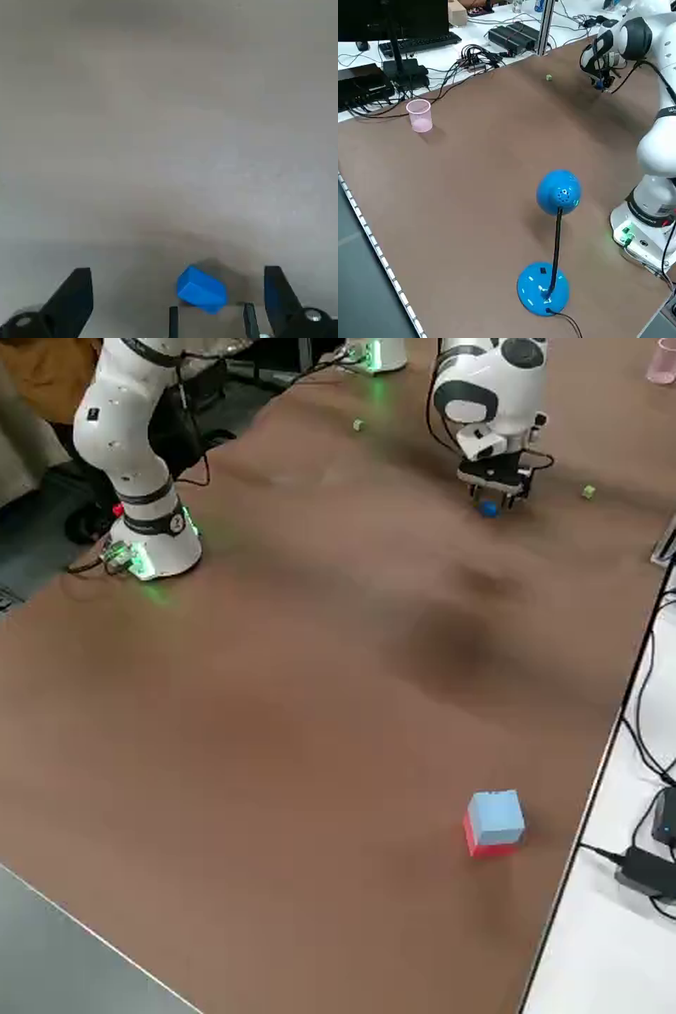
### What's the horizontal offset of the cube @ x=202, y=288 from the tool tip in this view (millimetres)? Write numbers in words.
right: eleven millimetres

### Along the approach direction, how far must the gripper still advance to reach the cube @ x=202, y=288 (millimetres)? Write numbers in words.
eighty-three millimetres

